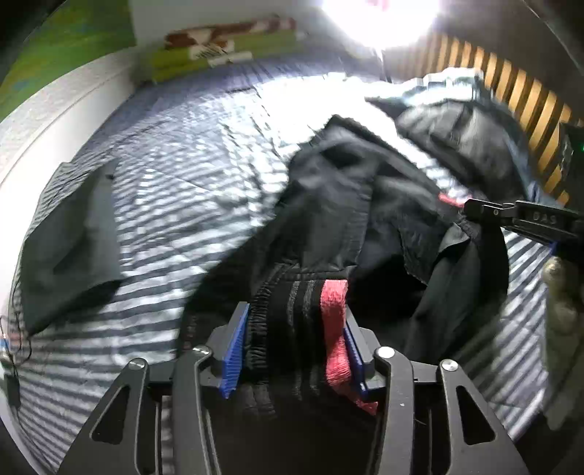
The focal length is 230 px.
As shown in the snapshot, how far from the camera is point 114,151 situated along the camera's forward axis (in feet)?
1.27

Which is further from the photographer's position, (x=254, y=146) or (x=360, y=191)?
(x=254, y=146)

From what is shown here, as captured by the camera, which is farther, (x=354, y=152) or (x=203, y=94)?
(x=203, y=94)

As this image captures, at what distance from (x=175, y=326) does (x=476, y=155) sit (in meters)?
0.48

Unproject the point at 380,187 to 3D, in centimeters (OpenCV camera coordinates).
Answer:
(9.2, -6.5, 22.2)

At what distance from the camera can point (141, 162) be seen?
339mm

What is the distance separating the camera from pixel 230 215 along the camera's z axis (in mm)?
256

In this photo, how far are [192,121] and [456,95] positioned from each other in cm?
56.3

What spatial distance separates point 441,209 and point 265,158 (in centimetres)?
24.1

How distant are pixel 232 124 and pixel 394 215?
0.34m

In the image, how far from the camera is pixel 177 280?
0.22 meters

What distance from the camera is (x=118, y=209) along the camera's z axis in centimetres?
27.8

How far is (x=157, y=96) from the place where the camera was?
603 mm

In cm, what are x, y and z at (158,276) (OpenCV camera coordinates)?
(-14.9, 3.0, 22.0)

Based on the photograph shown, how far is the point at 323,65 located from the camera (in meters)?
0.64

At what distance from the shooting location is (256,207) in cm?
25.9

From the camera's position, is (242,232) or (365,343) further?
(242,232)

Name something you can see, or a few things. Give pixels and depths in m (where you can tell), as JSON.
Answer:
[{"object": "striped bed", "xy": [189, 171], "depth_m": 0.305}, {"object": "folded dark garment", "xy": [69, 234]}]
